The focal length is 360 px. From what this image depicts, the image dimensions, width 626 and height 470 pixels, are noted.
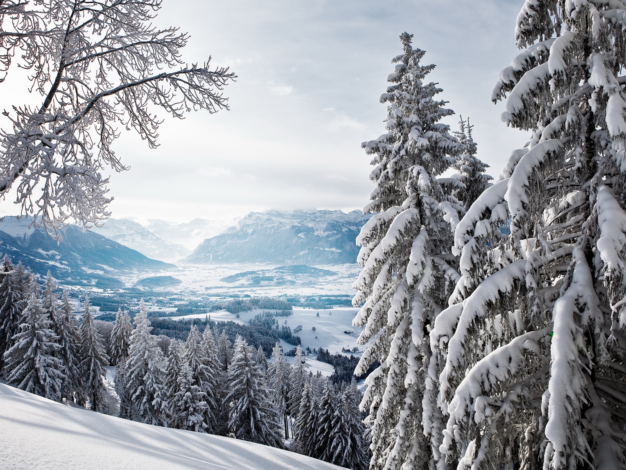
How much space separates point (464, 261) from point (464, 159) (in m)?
11.3

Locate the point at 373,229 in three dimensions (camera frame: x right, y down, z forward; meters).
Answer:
(1.82, -0.17, 10.80)

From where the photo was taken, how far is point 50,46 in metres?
7.10

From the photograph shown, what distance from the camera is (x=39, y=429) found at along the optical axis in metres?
4.12

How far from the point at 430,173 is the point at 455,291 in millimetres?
5871

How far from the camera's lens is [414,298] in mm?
10333

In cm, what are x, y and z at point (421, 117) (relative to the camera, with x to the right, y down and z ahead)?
(348, -375, 1159)

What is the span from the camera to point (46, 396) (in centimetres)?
2461

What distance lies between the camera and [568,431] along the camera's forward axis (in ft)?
13.3

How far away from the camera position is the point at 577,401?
4124 mm

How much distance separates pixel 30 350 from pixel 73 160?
2550cm

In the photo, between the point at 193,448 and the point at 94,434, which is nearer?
the point at 94,434

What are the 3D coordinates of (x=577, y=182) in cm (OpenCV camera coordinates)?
(400, -79, 544)

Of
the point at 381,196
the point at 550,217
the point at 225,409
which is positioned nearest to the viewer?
the point at 550,217

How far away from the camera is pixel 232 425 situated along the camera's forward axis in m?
26.4

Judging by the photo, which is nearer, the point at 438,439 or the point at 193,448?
the point at 193,448

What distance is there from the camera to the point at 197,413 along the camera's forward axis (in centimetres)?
2624

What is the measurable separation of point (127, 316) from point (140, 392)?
816 inches

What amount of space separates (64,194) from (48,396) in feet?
86.4

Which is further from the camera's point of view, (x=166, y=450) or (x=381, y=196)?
(x=381, y=196)

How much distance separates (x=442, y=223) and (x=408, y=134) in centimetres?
281

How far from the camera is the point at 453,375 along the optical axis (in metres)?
5.34

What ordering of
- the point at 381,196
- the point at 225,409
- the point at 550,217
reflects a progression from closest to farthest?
the point at 550,217, the point at 381,196, the point at 225,409
